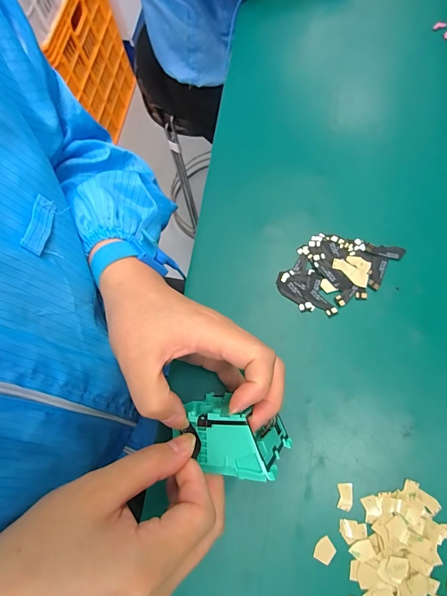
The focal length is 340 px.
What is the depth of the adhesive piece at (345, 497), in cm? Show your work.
Endpoints: (345, 482), (344, 511)
Actual size ≈ 2.3 cm
Apparent size = √((345 - 344)² + (511 - 482)²) = 29 px
Distance = focal length · actual size / apparent size = 340 · 2.3 / 29 = 27.0 cm
